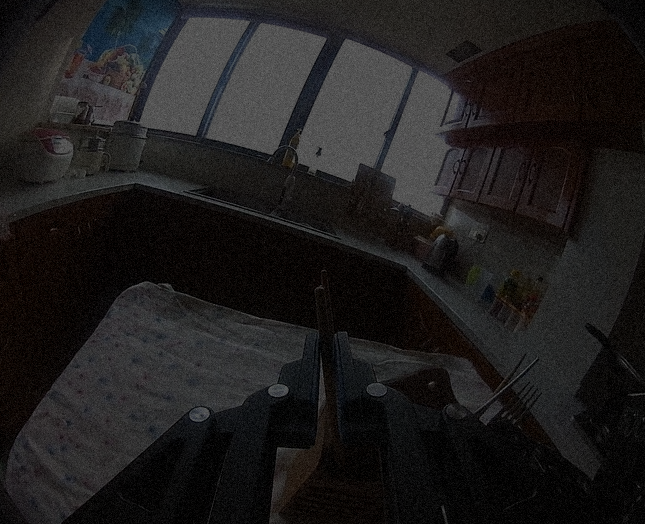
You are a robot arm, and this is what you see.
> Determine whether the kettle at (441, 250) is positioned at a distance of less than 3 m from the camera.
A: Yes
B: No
A
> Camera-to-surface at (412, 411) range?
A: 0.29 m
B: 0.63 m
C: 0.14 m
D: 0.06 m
D
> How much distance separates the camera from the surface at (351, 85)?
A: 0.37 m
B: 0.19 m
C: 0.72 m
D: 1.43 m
D
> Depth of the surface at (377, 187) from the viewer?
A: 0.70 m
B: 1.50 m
B
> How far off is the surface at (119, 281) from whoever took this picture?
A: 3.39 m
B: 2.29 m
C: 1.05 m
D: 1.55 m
C
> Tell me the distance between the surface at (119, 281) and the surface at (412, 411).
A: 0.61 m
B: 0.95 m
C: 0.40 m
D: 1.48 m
D
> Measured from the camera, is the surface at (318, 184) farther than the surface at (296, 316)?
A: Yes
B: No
A
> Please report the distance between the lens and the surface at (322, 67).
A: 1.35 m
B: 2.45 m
A
